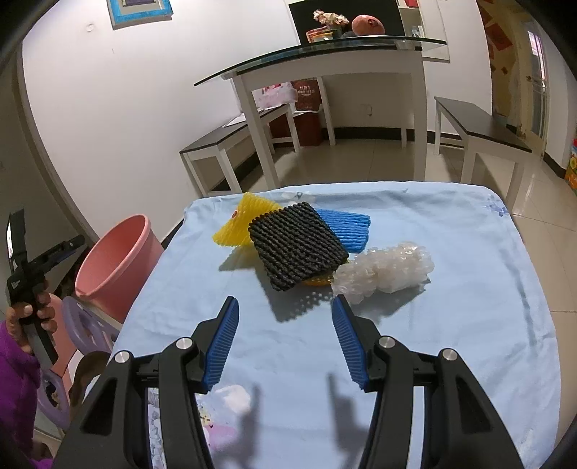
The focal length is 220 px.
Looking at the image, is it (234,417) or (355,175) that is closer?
(234,417)

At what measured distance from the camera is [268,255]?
205 millimetres

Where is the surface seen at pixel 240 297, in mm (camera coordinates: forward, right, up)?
(234, -51, -58)

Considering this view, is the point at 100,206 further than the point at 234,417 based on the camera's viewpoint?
Yes

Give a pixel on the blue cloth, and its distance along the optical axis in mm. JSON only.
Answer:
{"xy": [451, 325], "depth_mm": 146}

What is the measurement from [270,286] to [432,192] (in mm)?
242

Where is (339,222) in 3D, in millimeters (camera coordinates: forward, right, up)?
(257, 62, 27)

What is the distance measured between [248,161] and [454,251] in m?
1.666

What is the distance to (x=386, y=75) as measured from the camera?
3.917 ft

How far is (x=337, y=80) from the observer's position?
4.542 ft

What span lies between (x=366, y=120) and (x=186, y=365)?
1956 millimetres

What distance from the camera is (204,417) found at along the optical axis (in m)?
0.142

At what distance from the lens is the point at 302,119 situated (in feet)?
5.211

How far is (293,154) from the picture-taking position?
5.608 feet

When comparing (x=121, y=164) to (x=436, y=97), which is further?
(x=436, y=97)

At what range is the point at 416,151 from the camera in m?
0.598

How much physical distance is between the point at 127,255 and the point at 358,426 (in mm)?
368

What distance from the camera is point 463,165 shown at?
613mm
